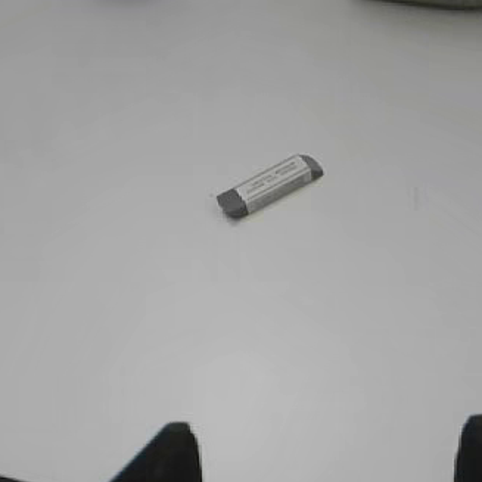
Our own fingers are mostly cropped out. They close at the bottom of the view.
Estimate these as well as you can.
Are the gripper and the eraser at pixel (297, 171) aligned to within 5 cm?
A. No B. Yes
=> B
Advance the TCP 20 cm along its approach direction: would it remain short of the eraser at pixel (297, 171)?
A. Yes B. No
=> A
